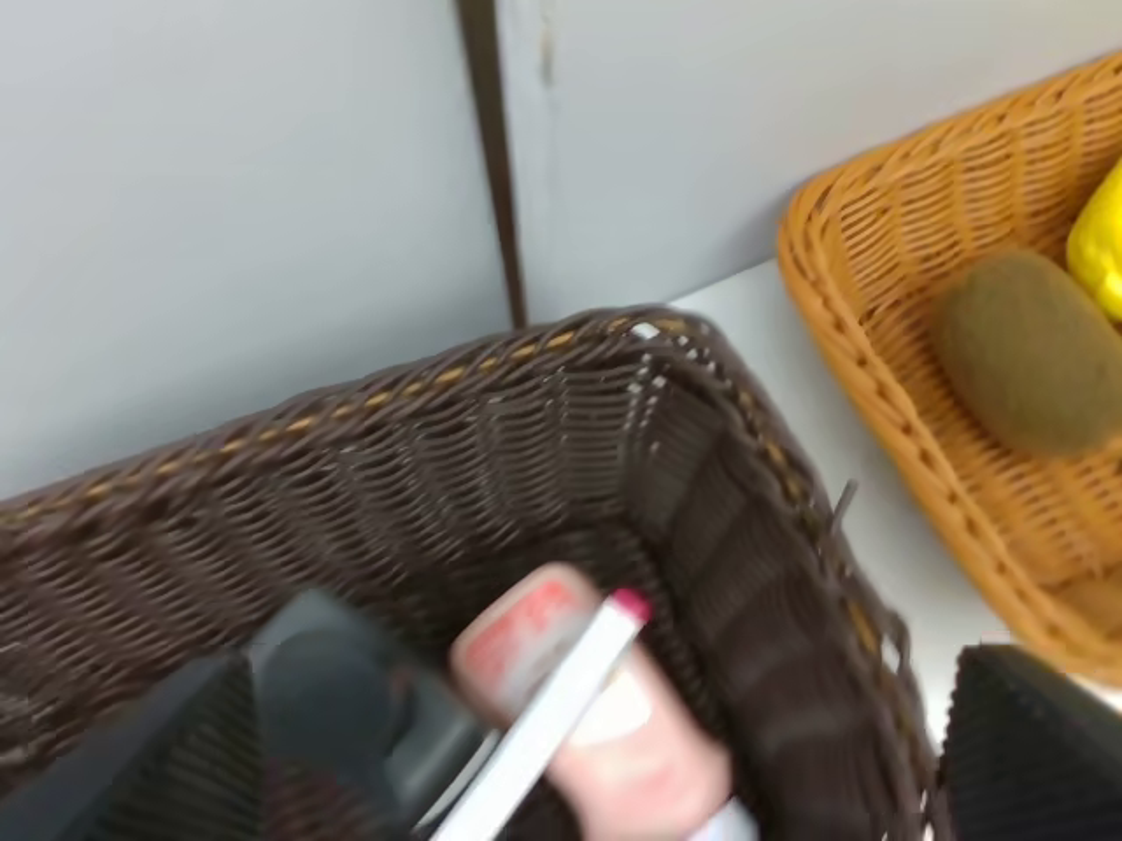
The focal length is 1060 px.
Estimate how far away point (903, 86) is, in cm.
36.0
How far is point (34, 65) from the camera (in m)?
0.234
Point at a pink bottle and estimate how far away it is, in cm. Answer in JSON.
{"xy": [646, 764], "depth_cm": 32.4}
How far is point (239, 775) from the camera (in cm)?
10.8
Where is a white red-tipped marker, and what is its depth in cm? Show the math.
Location: (553, 710)
Edges: (522, 709), (565, 740)
Size in pixels = sqrt((565 - 522)**2 + (740 - 709)**2) = 53 px
Real size ~ 1.6 cm
Distance from the camera = focal length * real size / size in pixels = 1060 * 1.6 / 53 = 32.0 cm
